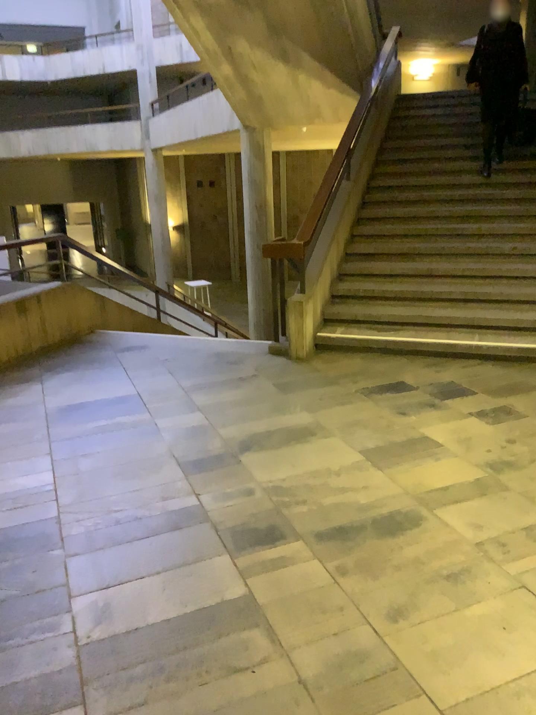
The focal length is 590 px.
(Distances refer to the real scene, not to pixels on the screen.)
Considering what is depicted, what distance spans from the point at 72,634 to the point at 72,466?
3.97 ft

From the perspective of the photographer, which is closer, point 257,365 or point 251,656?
point 251,656

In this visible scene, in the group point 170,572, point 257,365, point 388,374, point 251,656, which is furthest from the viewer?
point 257,365

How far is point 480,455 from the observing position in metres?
3.05

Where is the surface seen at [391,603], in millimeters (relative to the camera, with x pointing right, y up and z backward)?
(427, -874, -2037)

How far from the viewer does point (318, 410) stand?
3.68m

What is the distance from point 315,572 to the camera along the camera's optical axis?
7.23 feet

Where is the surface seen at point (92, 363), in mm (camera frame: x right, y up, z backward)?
(-1398, -108, -4730)

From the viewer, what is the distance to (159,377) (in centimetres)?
436

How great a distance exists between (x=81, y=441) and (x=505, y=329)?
328 cm

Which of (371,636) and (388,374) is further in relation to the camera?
(388,374)

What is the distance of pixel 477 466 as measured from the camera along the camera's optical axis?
293cm

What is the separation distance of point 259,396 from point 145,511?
1.44 m

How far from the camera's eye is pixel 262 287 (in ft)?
15.9

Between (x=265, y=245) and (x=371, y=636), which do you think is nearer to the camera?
(x=371, y=636)

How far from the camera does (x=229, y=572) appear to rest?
2.22 metres

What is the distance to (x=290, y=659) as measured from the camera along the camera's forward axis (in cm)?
181

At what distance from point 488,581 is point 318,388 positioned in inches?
80.9

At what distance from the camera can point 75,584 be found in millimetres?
2186

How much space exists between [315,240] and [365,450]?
227 cm

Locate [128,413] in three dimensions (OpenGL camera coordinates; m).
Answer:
(-0.87, -0.40, -3.72)

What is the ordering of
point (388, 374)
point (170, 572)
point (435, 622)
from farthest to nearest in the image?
point (388, 374) > point (170, 572) > point (435, 622)

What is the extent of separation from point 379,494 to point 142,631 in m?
1.23
